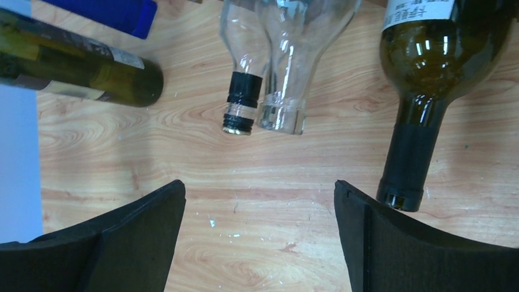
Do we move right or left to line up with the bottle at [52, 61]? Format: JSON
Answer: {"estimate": "left"}
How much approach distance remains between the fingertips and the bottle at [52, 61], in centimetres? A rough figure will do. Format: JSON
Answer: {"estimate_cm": 18}
